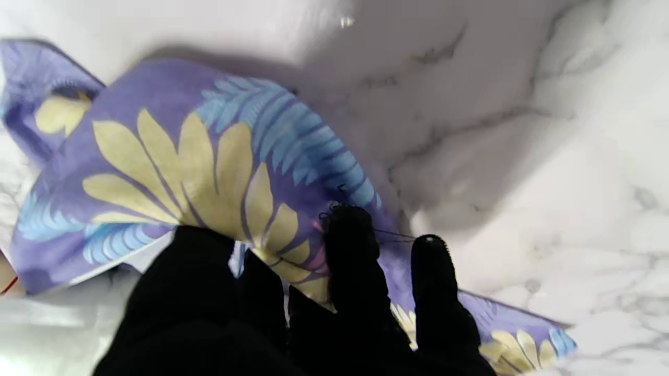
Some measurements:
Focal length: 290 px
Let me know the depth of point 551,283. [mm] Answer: 160
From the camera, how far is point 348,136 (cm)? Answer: 12.3
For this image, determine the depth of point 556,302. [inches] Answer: 6.7
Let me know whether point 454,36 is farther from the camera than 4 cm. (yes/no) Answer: yes
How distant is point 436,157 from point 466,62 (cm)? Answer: 3.8
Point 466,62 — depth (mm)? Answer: 98
